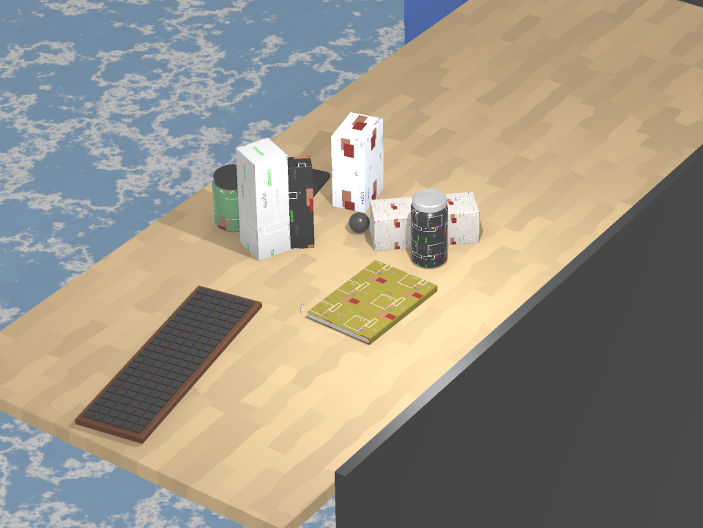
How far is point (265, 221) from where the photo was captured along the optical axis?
4291mm

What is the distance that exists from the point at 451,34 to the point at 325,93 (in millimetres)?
1671

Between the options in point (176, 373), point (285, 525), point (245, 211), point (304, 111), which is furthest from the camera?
point (304, 111)

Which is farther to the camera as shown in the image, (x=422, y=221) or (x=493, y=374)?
(x=422, y=221)

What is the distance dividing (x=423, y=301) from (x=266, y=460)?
0.523m

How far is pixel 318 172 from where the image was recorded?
4.569 meters

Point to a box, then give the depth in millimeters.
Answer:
(301,202), 4305 millimeters

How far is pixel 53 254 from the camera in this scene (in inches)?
237.26

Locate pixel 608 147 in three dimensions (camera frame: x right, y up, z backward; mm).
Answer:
(513, 231, -4646)

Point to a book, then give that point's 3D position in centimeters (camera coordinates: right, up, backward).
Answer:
(372,302), at (3.8, -6.9, -419.2)

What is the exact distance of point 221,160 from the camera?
6.398 metres

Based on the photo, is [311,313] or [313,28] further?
[313,28]

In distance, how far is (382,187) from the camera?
4526mm

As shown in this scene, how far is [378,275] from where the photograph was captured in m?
4.263

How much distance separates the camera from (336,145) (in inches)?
173.24

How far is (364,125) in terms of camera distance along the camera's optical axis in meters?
4.424

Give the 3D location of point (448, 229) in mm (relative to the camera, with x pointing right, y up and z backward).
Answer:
(181, 64, -4345)

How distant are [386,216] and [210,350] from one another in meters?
0.464

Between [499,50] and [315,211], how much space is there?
28.85 inches
